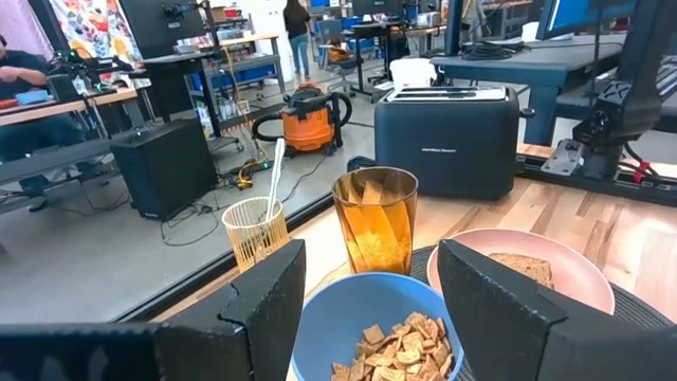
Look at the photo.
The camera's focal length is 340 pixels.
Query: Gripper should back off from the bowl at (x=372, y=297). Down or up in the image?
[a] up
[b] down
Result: [a]
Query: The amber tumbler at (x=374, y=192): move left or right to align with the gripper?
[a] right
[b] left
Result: [b]
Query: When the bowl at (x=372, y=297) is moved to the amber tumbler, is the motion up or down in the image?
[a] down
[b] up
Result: [b]
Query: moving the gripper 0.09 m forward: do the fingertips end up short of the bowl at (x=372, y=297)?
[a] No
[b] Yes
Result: [b]
